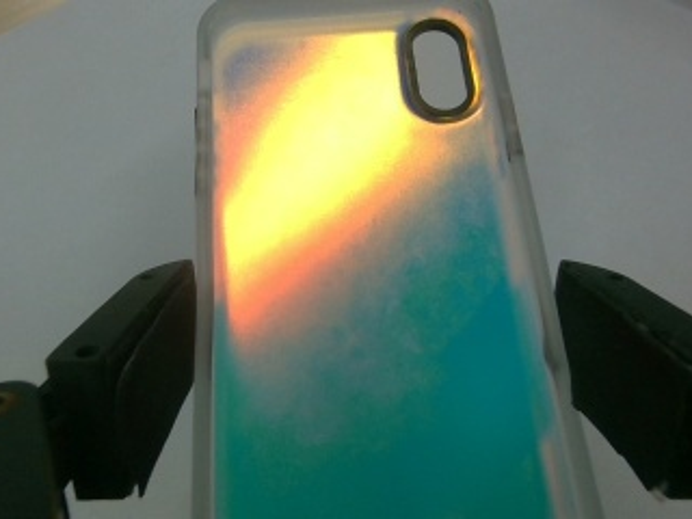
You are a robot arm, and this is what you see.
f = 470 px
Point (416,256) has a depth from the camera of nine centimetres.
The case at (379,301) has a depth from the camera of eight centimetres.
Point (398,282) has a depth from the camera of eight centimetres.
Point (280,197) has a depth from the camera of nine centimetres.
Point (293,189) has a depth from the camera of nine centimetres.
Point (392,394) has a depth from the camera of eight centimetres.
